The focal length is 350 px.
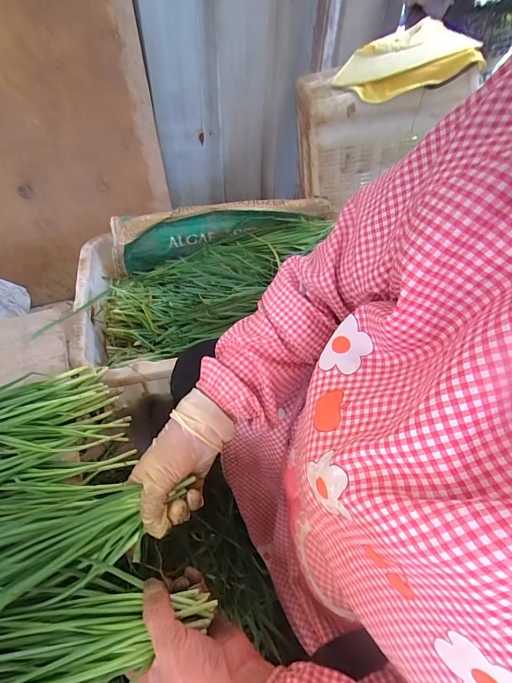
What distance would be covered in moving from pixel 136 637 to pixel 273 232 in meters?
0.801

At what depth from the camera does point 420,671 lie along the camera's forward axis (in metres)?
0.205

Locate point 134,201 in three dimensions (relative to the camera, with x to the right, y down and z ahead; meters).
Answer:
(-0.390, -0.452, 1.129)

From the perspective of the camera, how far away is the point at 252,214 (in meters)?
0.867

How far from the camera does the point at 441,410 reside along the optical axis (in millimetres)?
174

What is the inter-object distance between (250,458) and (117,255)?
1.961 ft

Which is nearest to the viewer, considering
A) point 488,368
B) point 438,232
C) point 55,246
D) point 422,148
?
point 488,368

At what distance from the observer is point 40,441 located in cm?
40.2

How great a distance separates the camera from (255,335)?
36.2 cm

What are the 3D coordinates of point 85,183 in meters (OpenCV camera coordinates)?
(-0.510, -0.471, 1.045)

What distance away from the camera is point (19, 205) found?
100.7 cm

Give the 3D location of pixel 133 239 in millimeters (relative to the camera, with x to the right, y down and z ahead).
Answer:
(-285, -237, 814)

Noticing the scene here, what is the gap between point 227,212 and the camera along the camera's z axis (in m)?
0.863

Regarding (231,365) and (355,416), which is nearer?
(355,416)

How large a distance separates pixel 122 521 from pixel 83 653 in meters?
0.089

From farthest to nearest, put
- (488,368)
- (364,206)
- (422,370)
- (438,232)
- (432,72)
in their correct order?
1. (432,72)
2. (364,206)
3. (422,370)
4. (438,232)
5. (488,368)

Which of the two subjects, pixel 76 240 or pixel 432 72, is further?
pixel 76 240

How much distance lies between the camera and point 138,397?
59.7 cm

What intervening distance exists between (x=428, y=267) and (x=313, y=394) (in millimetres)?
129

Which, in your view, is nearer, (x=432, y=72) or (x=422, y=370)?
(x=422, y=370)

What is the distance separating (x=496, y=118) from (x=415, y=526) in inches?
8.23

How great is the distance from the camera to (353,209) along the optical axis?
0.329 m

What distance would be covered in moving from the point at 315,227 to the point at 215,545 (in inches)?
28.31
